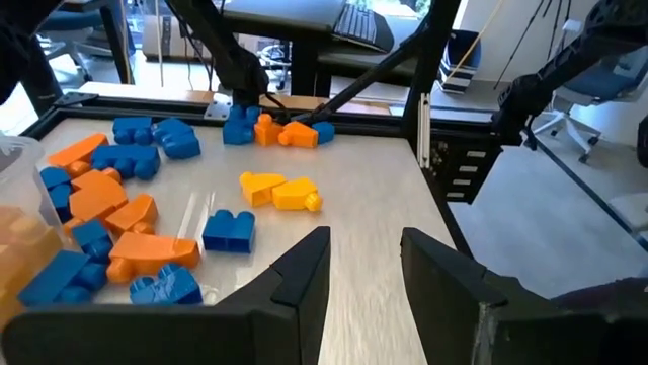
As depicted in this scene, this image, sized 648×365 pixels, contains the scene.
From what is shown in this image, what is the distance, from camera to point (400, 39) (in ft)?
3.493

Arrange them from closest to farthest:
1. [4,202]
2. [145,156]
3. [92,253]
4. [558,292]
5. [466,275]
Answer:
[466,275]
[4,202]
[92,253]
[145,156]
[558,292]

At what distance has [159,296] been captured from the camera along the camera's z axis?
356 millimetres

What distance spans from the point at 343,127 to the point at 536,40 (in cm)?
345.2

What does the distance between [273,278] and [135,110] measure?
0.749 metres

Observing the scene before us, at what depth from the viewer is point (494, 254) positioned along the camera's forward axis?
1.561 meters

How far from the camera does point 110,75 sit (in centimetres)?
262.8

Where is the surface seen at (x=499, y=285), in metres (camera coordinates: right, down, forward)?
(0.035, 0.020, 0.065)

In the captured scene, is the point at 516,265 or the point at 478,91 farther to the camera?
the point at 478,91

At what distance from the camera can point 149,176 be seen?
1.763 ft

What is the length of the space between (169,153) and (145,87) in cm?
30.8

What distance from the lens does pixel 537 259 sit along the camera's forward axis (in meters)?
1.571

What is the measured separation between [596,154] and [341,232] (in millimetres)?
2767

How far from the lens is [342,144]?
68.5cm

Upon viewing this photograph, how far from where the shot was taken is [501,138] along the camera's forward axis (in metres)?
0.735

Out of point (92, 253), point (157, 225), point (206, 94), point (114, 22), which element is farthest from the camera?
point (114, 22)

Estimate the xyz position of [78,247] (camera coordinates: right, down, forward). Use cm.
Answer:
(-31.8, 7.9, 41.5)

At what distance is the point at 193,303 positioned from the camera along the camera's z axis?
0.372 m

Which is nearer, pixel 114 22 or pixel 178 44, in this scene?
pixel 114 22

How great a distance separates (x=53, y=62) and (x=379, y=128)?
321.1 cm

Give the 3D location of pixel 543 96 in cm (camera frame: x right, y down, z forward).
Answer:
(42.3, -17.4, 63.5)

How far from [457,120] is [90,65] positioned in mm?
3141

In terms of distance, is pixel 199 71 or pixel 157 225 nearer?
pixel 157 225
